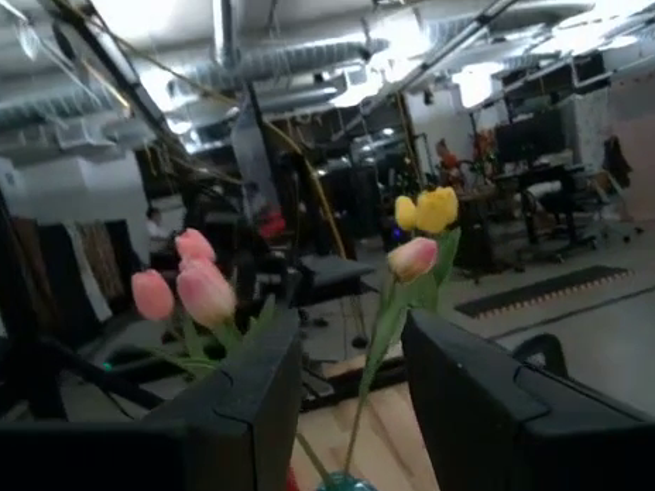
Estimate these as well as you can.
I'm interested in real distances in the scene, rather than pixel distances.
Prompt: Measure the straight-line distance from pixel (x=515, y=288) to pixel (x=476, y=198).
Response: The distance from pixel (x=515, y=288) to pixel (x=476, y=198) is 4.5 ft.

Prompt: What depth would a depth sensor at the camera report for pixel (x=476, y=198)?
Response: The distance between the lens and pixel (x=476, y=198) is 16.5 ft.

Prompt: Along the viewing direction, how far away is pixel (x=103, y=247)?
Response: Pixel (x=103, y=247) sits 17.6 ft from the camera.

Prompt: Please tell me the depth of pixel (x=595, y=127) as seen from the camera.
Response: The camera is separated from pixel (x=595, y=127) by 15.8 ft.

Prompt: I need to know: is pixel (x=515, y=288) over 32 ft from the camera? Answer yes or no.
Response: no

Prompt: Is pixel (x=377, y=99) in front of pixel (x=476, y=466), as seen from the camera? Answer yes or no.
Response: no

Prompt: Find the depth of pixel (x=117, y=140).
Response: The scene depth at pixel (x=117, y=140) is 17.7 ft.

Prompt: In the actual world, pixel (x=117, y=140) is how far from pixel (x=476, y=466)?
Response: A string stretched from pixel (x=117, y=140) to pixel (x=476, y=466) would measure 19.8 ft.

